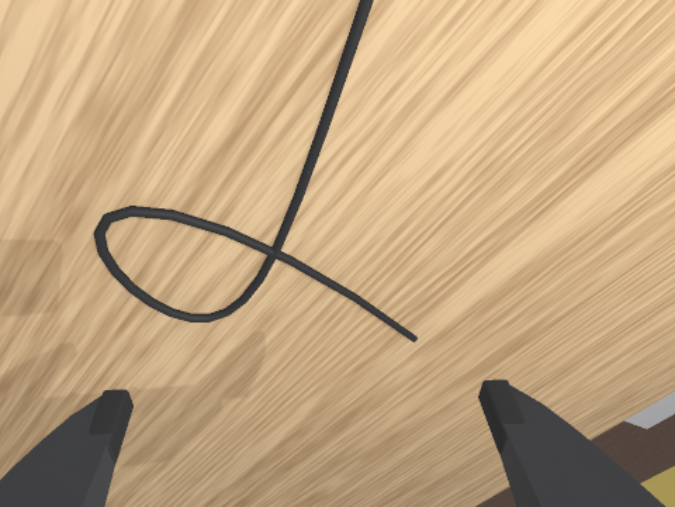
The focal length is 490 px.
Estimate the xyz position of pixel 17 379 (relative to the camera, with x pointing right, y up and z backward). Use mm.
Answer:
(-174, -68, -252)

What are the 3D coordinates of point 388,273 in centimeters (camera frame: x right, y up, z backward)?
(2.9, -1.2, -28.5)

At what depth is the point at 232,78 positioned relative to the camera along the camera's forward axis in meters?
0.179

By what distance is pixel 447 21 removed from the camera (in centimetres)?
19.2

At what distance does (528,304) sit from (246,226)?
0.220m

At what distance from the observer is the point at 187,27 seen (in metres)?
0.163

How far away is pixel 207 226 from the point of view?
21.6 centimetres

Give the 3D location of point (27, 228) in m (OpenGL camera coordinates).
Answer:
(-0.130, 0.010, -0.194)

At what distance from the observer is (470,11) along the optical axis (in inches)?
7.55

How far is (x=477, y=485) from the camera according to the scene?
2.008 feet

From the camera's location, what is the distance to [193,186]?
0.674ft

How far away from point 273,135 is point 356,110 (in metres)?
0.036

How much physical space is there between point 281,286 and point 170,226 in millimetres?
73

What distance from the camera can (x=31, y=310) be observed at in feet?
0.733

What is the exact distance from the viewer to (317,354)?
1.048 ft

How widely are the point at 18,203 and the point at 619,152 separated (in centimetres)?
29.1
